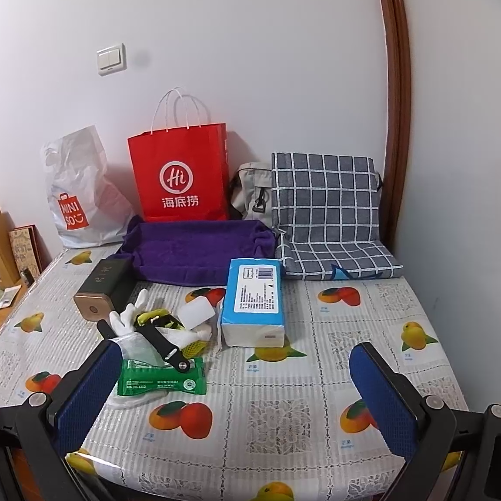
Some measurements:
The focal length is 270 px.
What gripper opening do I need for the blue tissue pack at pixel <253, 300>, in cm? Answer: 9.0 centimeters
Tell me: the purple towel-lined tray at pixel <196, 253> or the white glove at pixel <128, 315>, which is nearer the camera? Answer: The white glove
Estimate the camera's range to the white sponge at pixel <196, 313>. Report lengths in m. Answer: 0.383 meters
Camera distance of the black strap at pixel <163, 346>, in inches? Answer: 14.0 inches
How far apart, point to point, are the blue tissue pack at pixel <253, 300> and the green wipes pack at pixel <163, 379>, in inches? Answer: 6.9 inches
